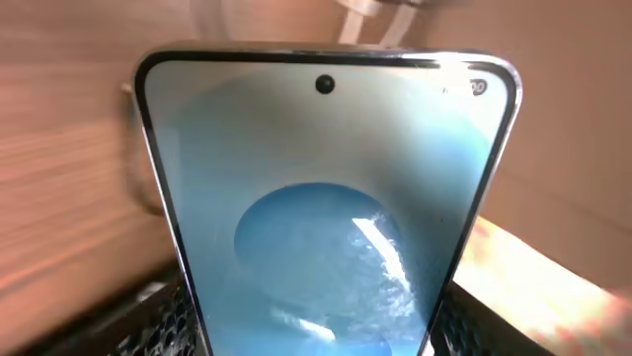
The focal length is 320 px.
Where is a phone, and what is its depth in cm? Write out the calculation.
Pixel: (326, 147)
Edge pixels: (163, 199), (481, 199)
Span in the image = 481 − 163 = 318 px
Actual span ≈ 7.4 cm
Distance from the camera = focal length × actual span / span in the image = 320 × 7.4 / 318 = 7.4 cm
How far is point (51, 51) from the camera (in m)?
0.192
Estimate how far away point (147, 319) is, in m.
0.071
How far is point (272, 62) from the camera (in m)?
0.061
